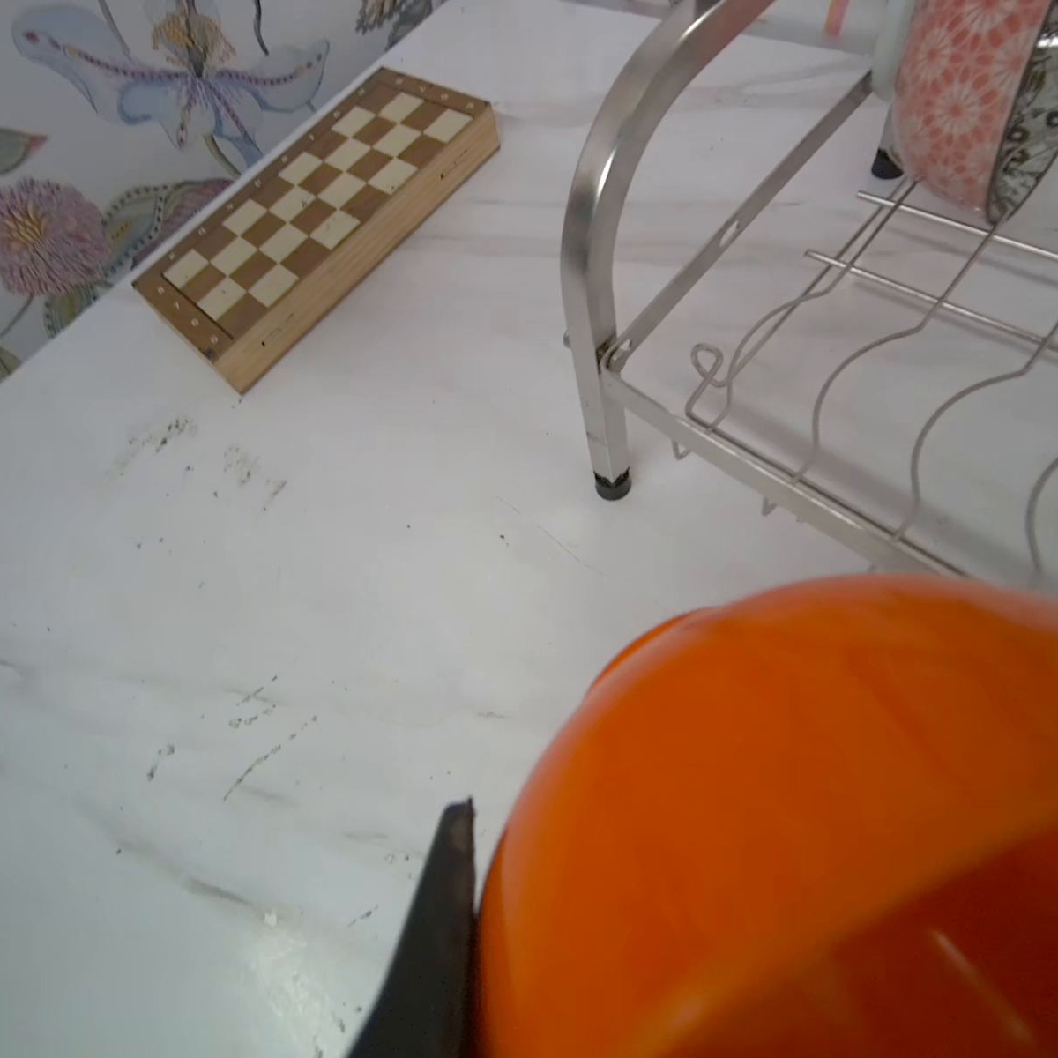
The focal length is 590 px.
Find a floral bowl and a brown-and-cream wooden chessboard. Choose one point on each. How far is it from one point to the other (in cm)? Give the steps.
Floral bowl: pixel (1004, 63), depth ≈ 17.4 cm
Brown-and-cream wooden chessboard: pixel (281, 251), depth ≈ 37.3 cm
Difference in the image plane ≈ 28.8 cm
Depth difference = 37.3 − 17.4 = 19.9 cm
Straight-line distance = √(difference in the image plane² + depth difference²) = √(28.8² + 19.9²) = 35.0 cm
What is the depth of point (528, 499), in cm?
28.2
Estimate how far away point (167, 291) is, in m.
0.385
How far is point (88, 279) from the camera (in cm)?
50.6
